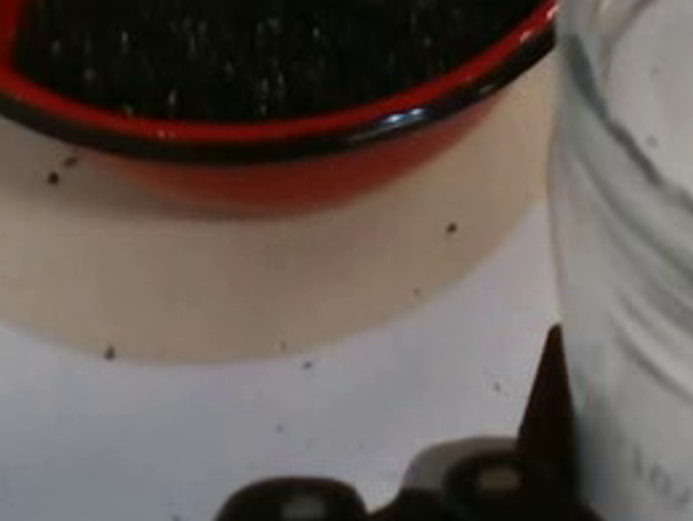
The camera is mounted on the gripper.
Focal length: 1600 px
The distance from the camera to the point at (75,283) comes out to 36 cm.
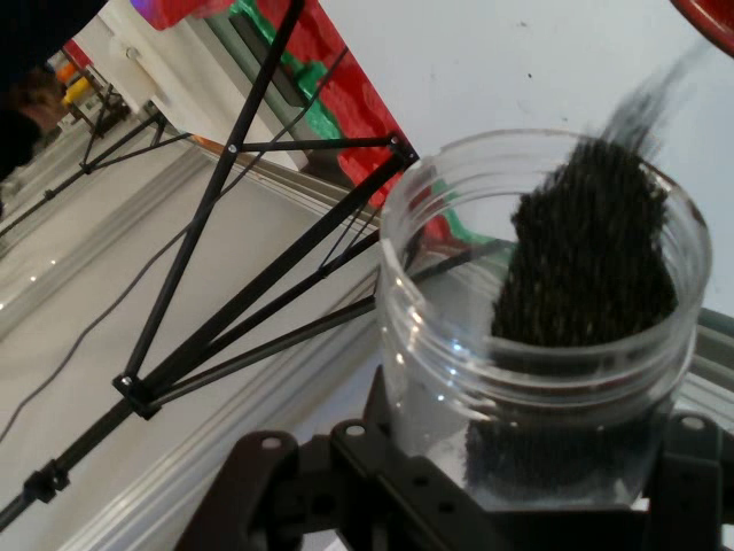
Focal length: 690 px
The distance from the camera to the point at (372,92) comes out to 86 cm.
